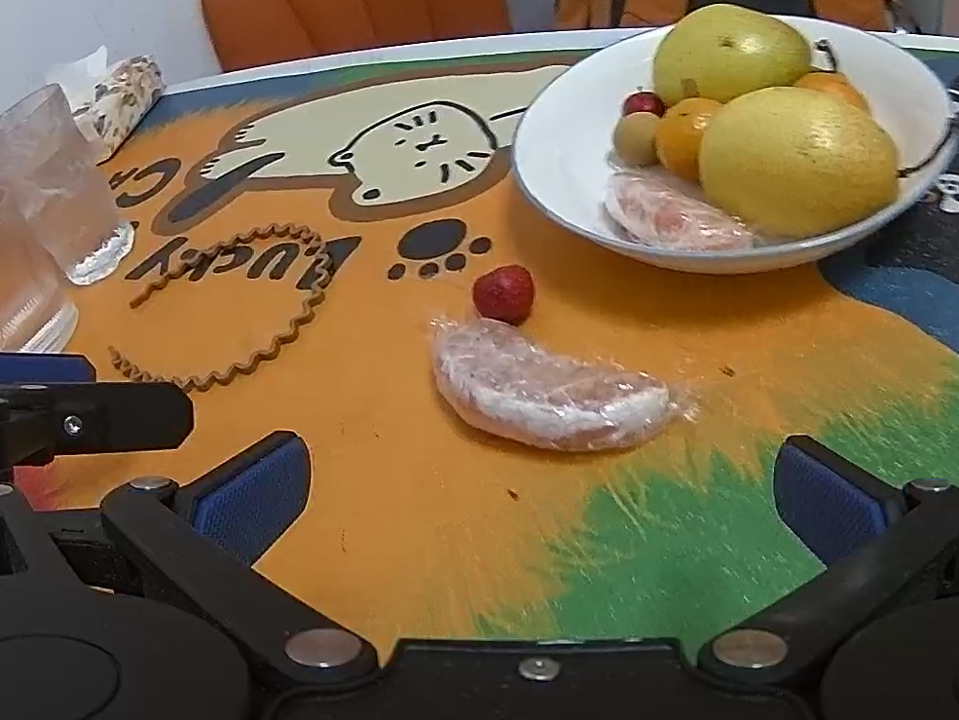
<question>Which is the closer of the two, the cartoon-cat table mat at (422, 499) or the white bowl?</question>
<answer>cartoon-cat table mat</answer>
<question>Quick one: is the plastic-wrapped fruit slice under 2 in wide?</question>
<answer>Yes.</answer>
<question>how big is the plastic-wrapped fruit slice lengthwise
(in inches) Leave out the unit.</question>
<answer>3.5</answer>
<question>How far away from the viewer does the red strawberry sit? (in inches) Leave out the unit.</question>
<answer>11.7</answer>
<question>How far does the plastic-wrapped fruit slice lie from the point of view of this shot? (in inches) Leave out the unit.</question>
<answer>9.8</answer>
